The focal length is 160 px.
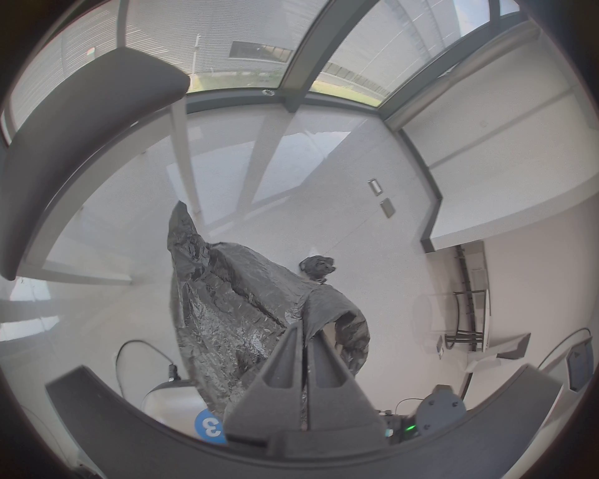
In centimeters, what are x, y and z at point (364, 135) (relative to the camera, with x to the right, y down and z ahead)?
(56.8, -91.5, 119.1)

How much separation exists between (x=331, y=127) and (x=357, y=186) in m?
0.498

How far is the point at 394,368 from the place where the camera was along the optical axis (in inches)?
29.26

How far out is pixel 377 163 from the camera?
114.0 cm

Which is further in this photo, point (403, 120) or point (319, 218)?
point (403, 120)

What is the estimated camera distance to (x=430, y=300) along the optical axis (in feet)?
3.562

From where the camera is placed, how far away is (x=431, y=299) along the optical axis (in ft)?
3.595

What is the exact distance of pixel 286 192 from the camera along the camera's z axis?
26.79 inches

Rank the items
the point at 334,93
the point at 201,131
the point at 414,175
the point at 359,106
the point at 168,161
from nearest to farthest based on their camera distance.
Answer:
the point at 168,161 < the point at 201,131 < the point at 334,93 < the point at 359,106 < the point at 414,175

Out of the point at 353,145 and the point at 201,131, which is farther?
the point at 353,145

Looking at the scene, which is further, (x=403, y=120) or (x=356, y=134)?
(x=403, y=120)

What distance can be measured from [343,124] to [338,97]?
0.322m

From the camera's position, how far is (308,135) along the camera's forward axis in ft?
2.773

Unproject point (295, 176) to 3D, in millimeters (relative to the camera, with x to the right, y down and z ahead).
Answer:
(-17, -296, 724)

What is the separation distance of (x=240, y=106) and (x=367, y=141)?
1034mm

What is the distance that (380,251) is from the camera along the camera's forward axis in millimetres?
875

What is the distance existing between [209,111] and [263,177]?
0.468m

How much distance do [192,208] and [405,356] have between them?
1.422 m

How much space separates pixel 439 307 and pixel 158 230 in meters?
2.046

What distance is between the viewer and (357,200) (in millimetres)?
882

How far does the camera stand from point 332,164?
0.868 metres

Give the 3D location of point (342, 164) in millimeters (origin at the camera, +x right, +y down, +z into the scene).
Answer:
(261, -463, 913)

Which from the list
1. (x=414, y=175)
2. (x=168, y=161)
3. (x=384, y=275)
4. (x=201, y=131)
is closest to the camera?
(x=168, y=161)
